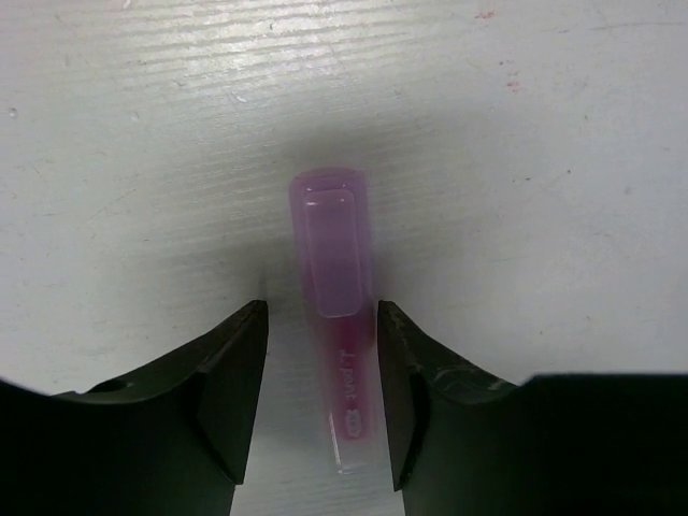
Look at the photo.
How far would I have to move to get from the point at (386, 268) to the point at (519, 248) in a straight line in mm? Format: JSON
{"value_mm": 48}

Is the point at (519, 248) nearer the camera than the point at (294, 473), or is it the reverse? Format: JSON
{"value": "point at (519, 248)"}

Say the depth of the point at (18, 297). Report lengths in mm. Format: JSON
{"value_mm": 143}

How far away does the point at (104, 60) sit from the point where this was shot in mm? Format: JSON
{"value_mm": 120}

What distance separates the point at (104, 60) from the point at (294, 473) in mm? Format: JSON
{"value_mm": 167}

